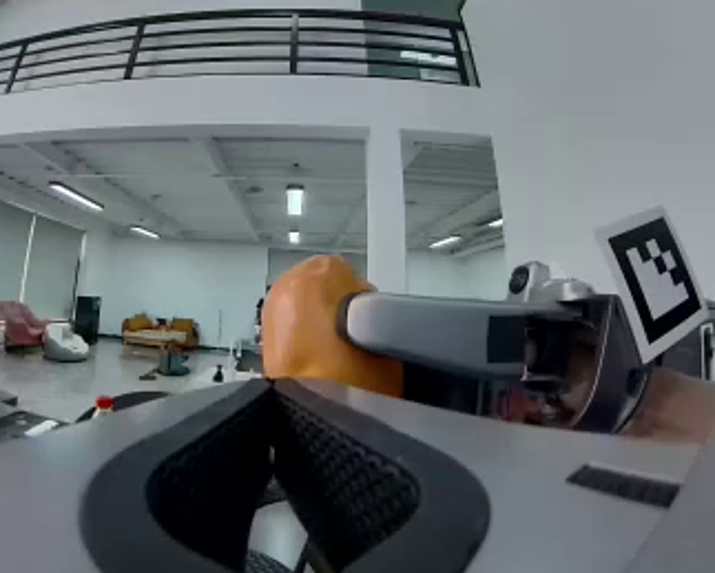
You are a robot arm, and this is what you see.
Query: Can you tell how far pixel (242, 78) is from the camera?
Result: 206.2 centimetres
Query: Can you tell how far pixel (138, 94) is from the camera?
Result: 190.3 centimetres
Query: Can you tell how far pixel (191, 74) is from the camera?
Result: 224.6 centimetres
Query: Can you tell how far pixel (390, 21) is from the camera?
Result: 255.0 centimetres
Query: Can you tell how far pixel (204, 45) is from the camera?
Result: 218.9 centimetres
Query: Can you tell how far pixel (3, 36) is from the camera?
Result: 172.6 centimetres
